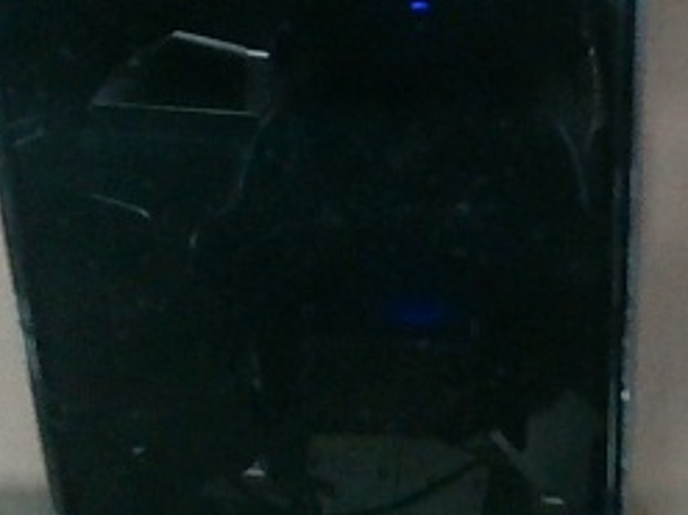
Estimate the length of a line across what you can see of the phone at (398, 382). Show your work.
True size ~ 7.0 cm
Edge pixels: (34, 382), (625, 382)
Size in the image = 625 - 34 = 591 px
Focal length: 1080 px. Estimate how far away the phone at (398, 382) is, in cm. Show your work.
Depth = focal length * true size / size in the image = 1080 * 7.0 / 591 = 12.8 cm
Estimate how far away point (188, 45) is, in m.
0.114
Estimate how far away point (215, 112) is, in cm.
11.7
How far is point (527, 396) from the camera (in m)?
0.127
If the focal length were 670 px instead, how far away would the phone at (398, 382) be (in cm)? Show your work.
Depth = focal length * true size / size in the image = 670 * 7.0 / 591 = 7.9 cm
